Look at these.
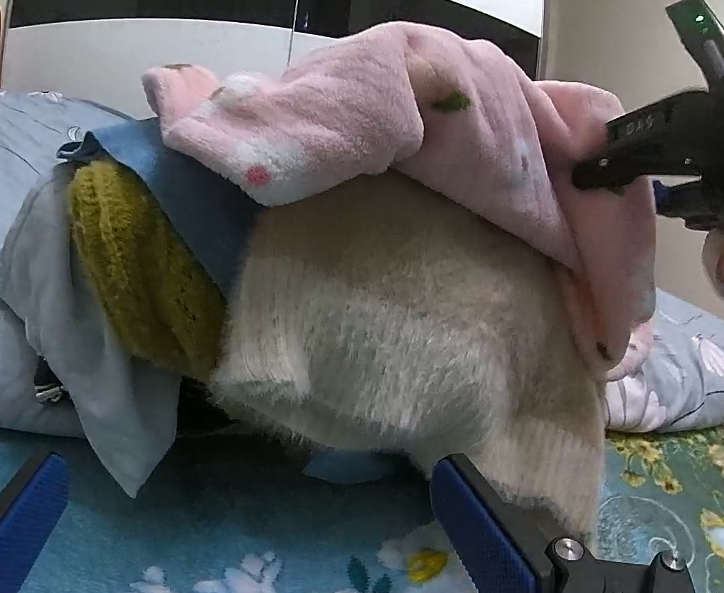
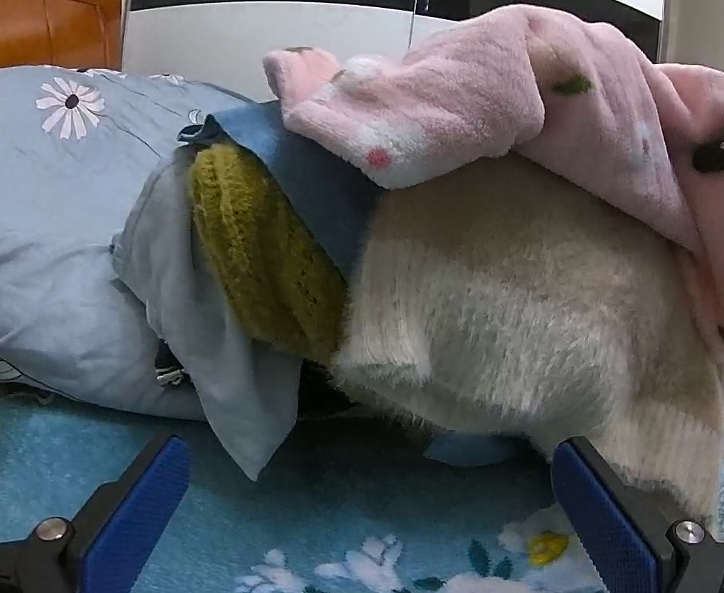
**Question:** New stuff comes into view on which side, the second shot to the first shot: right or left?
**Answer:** Right.

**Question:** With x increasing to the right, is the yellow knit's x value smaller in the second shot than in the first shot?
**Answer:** No.

